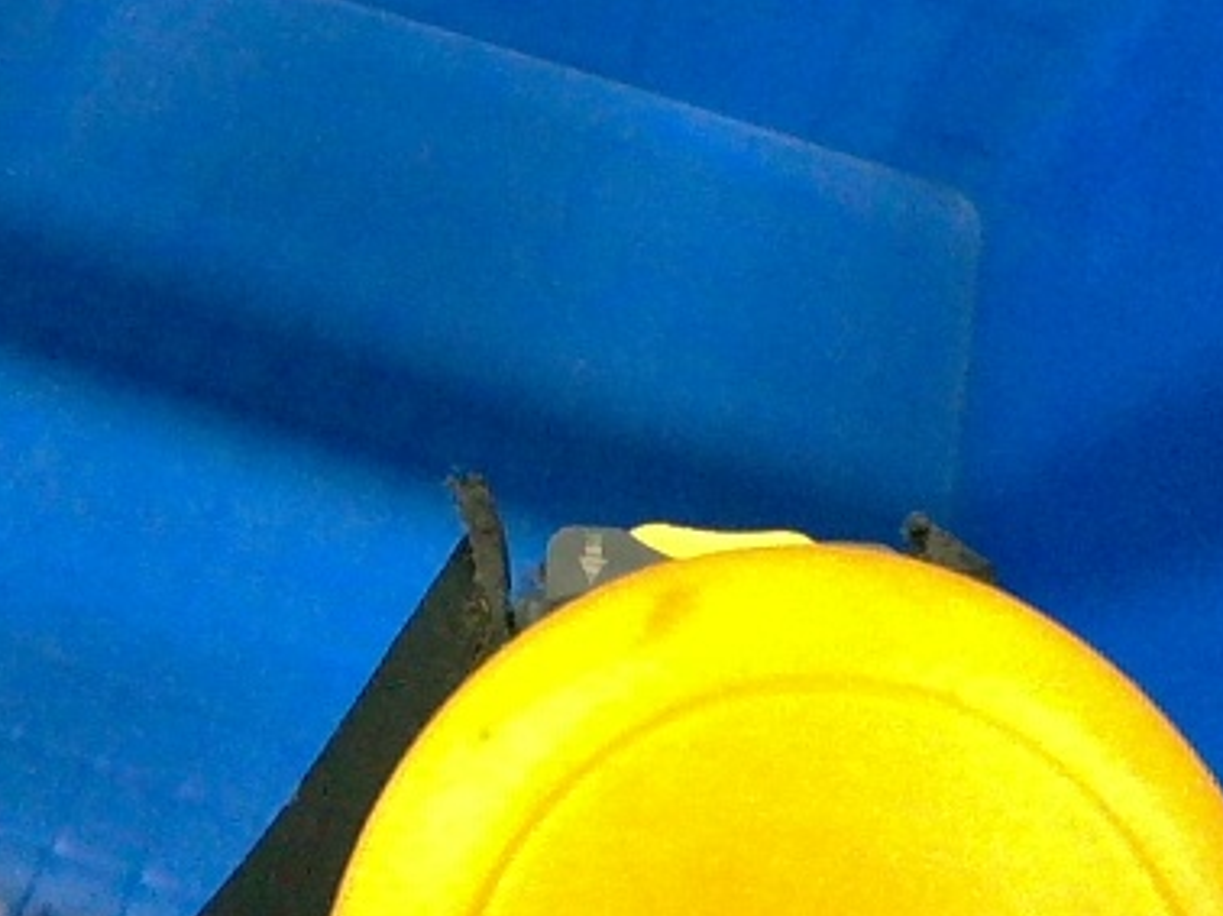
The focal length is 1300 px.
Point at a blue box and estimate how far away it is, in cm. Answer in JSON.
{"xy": [166, 292], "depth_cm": 38.1}
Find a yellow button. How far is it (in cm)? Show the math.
Position in the image: (810, 820)
Opposite edges: (389, 789), (1218, 789)
Apparent span = 1218 - 389 = 829 px
Physical span: about 4.1 cm
Depth = focal length * physical span / apparent span = 1300 * 4.1 / 829 = 6.4 cm
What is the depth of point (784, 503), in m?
0.370
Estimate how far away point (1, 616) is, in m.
0.328
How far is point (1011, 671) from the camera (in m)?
0.063
